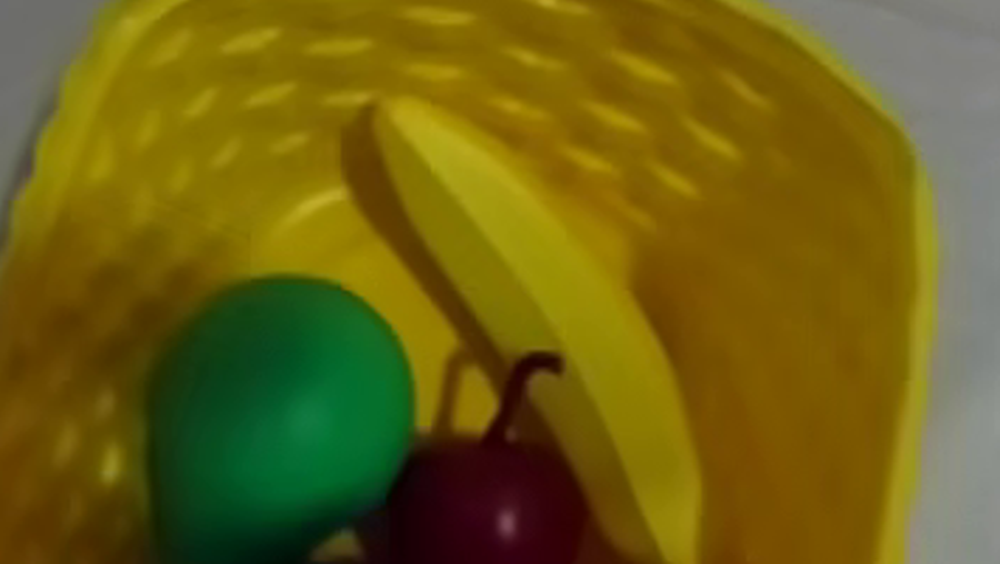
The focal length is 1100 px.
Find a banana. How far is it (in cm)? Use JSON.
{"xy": [550, 305], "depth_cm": 28.8}
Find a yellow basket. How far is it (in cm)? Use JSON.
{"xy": [716, 150], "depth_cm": 28.0}
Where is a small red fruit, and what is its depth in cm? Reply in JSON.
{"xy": [485, 506], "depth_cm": 26.8}
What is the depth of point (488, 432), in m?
0.289
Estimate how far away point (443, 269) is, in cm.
30.8
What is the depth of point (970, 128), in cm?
36.8
